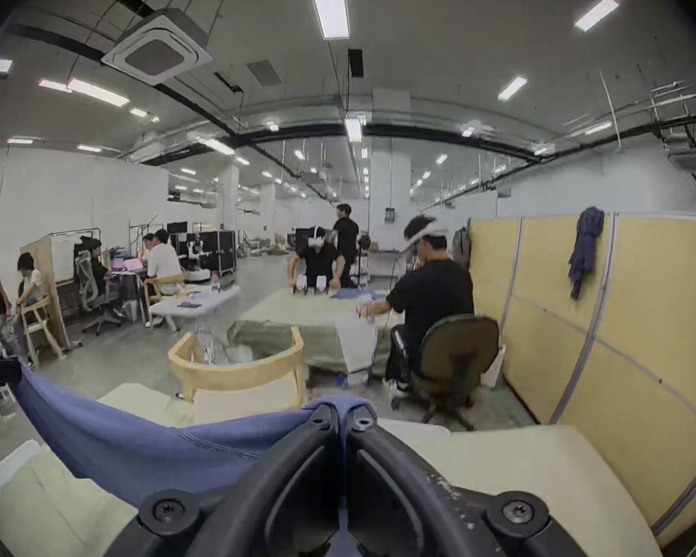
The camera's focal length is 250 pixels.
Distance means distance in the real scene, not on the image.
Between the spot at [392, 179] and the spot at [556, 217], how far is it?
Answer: 507.9cm
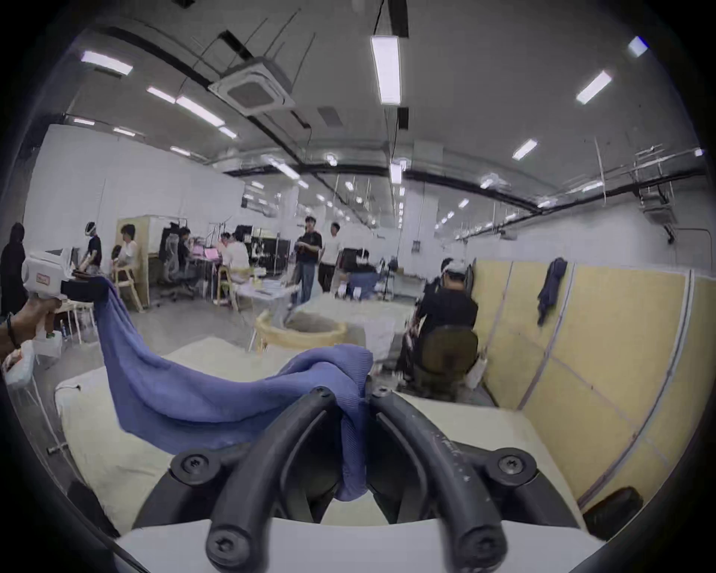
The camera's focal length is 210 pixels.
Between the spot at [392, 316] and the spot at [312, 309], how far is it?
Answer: 92.2cm
